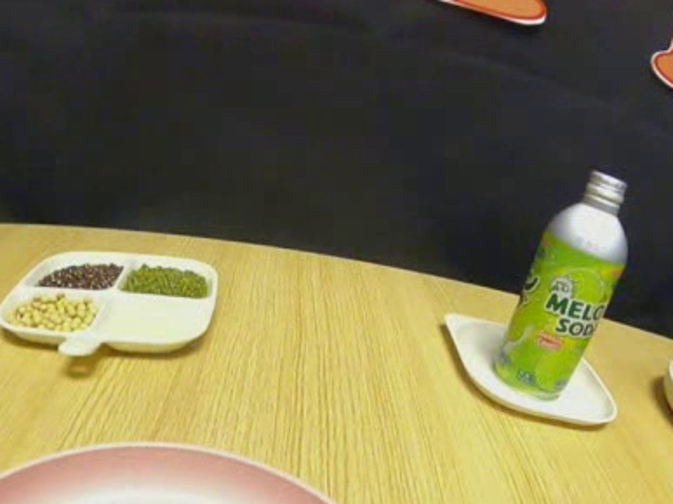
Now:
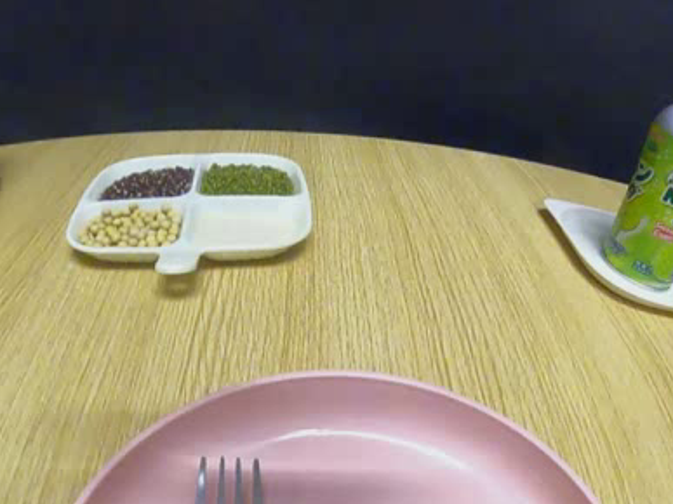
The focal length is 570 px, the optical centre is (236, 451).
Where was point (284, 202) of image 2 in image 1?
[192, 304]
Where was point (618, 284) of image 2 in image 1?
[498, 392]
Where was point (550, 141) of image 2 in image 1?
[470, 259]
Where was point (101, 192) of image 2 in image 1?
[39, 278]
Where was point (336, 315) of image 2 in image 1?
[210, 406]
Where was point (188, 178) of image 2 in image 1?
[116, 274]
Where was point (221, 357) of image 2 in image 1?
[98, 429]
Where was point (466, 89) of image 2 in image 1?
[399, 210]
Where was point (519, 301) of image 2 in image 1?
[388, 403]
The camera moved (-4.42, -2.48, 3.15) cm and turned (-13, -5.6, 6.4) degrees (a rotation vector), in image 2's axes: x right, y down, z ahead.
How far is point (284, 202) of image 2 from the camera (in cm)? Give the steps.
In image 1: (192, 304)
Lens distortion: too large to triangulate
Estimated depth: about 34.3 cm
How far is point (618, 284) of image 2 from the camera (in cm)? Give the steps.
In image 1: (498, 392)
Lens distortion: too large to triangulate
Estimated depth: about 30.4 cm
